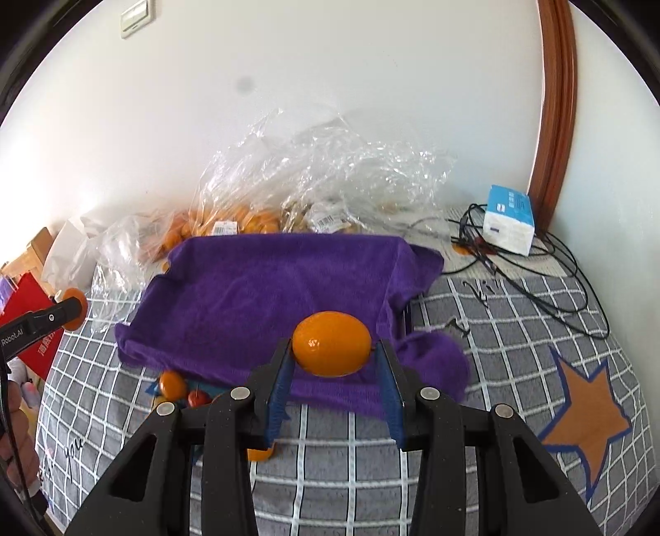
gripper aperture needed for the orange seen at (331, 341)?
Options: 3.5 cm | 11.4 cm | 6.3 cm
3.5 cm
Depth of the purple towel seen at (211, 319) from the viewer?
Options: 177.6 cm | 96.3 cm | 52.2 cm | 28.3 cm
28.3 cm
From the camera, how far is the orange seen at (331, 341)?
Options: 10.5 cm | 34.2 cm | 61.6 cm | 19.0 cm
10.5 cm
Compute the norm of the vector from the orange seen at (331, 341) to the purple towel seen at (211, 319).
Options: 23.3 cm | 13.0 cm | 4.0 cm | 7.3 cm
23.3 cm
